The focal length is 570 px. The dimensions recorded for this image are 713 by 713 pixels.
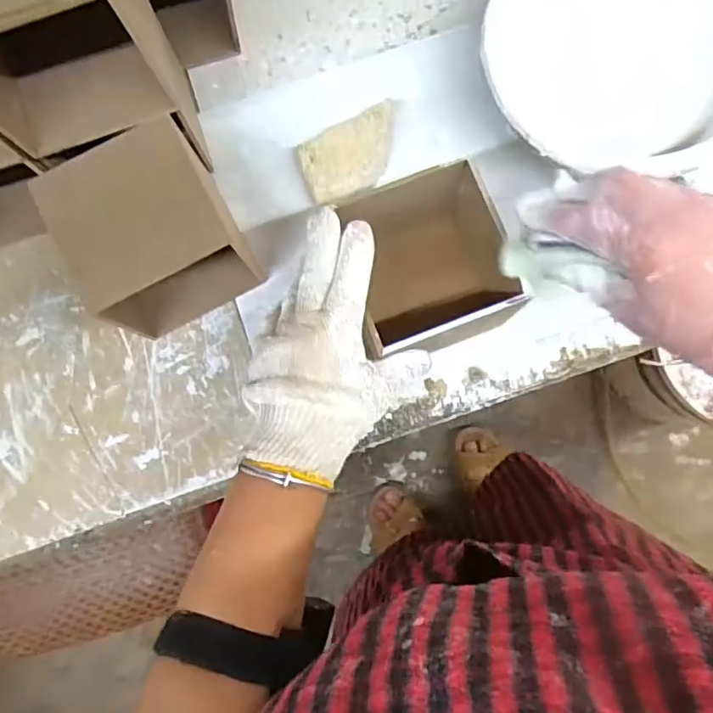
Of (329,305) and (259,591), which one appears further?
(329,305)

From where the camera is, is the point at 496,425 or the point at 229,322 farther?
the point at 496,425

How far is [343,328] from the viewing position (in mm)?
359

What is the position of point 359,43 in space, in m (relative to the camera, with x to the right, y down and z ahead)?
(0.003, -0.297, 0.543)

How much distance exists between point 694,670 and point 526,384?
34.2 centimetres

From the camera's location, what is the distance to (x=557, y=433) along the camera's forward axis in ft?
3.898

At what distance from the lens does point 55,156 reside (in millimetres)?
433

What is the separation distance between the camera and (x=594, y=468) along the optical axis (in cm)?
114.9

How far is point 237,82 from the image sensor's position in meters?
0.540

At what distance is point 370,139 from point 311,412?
0.265 m

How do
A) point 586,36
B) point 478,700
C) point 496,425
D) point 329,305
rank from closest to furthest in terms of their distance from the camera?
point 478,700 < point 329,305 < point 586,36 < point 496,425

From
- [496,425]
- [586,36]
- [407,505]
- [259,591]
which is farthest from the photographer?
[496,425]

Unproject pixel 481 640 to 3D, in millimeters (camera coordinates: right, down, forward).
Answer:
(42, 95, 192)

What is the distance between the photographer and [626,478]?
1.125 m

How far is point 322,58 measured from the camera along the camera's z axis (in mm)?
542

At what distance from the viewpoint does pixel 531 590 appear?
21.7cm

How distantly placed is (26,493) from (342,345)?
332 millimetres

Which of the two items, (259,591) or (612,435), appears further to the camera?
(612,435)

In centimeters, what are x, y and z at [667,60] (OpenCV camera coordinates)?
(26.0, -24.8, 47.8)

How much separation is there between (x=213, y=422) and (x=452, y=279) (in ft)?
0.779

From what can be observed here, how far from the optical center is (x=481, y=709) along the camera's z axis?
165 millimetres

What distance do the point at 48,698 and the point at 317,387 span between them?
3.609 feet

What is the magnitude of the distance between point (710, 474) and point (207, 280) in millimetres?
1078
